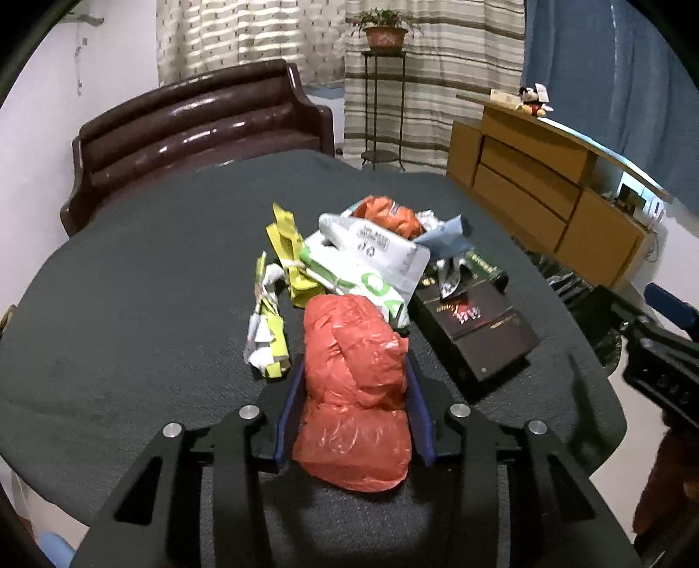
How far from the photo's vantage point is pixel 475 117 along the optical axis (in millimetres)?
1454

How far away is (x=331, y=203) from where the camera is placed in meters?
0.288

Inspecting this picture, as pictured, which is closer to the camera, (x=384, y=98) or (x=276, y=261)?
(x=276, y=261)

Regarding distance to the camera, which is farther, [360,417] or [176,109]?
[176,109]

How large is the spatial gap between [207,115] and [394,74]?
4.502 ft

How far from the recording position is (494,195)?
1247mm

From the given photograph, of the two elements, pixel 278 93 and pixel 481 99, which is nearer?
pixel 481 99

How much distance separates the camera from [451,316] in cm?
14.6

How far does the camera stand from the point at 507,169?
1.082 meters

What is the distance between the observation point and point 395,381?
0.092 meters

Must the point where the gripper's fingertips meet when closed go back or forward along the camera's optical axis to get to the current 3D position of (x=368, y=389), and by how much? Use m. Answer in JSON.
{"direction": "back", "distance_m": 0.040}

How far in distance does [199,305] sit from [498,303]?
212 millimetres

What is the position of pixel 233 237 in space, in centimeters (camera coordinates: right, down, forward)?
(-12.2, -5.8, 24.7)

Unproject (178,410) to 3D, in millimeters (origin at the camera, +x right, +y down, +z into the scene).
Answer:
(-106, 70, 124)

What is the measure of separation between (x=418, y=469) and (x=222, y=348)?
13.7 centimetres

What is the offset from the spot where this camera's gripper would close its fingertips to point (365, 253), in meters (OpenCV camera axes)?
(0.008, -0.061, 0.034)

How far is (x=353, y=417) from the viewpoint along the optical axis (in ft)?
0.287

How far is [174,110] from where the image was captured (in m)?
1.231

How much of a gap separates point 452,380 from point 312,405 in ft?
0.287

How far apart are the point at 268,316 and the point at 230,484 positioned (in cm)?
12.2

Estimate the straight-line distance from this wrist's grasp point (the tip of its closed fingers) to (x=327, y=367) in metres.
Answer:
0.036

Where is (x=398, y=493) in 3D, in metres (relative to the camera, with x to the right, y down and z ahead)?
(0.021, 0.094, 0.100)

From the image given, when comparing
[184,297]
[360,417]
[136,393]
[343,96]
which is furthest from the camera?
[343,96]

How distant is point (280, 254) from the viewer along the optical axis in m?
0.180

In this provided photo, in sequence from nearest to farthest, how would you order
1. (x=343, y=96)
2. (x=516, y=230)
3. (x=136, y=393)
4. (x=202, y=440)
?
(x=202, y=440), (x=136, y=393), (x=516, y=230), (x=343, y=96)

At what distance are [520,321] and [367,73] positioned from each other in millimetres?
2054

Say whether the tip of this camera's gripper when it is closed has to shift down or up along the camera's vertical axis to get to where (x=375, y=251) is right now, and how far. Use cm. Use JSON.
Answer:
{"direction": "up", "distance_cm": 6.2}
